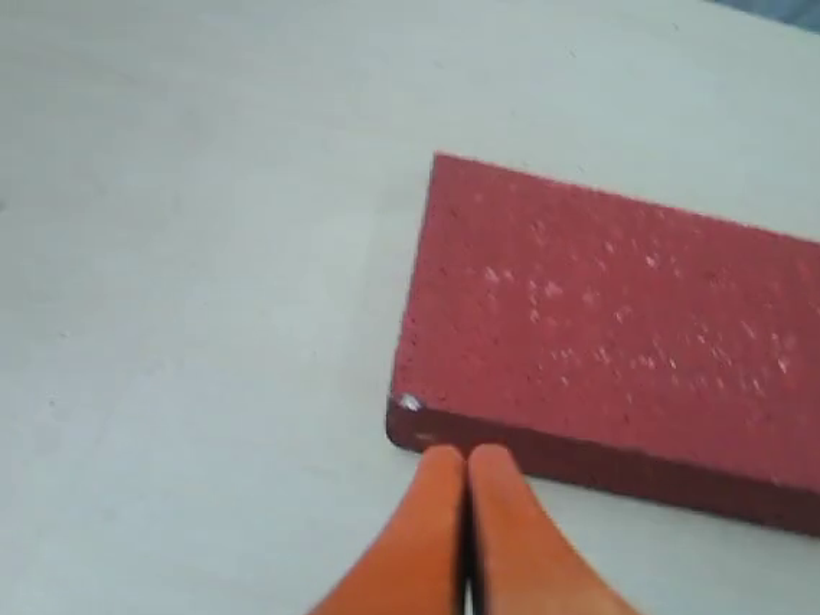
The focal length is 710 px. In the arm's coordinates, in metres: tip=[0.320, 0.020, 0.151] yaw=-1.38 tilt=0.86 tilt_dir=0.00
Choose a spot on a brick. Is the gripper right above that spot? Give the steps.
Brick: at (649, 333)
Where the gripper would land: (362, 601)
Gap right in the image ~ 0.105 m
Gap up in the image ~ 0.099 m
Image right, in the arm's axes = (cos(yaw), sin(yaw)) = (cos(-1.38), sin(-1.38)) = (0.190, -0.982)
Image up, in the arm's axes = (-sin(yaw), cos(yaw)) = (0.982, 0.190)
Move = gap right * image right + gap up * image up = 0.105 * (0.190, -0.982) + 0.099 * (0.982, 0.190) = (0.117, -0.084) m
New position = tip + move = (0.320, 0.020) + (0.117, -0.084) = (0.437, -0.064) m
Length of the move = sqrt(0.117**2 + (-0.084)**2) = 0.144 m
Lined up (within 0.02 m)? 0.144 >= 0.02, so no
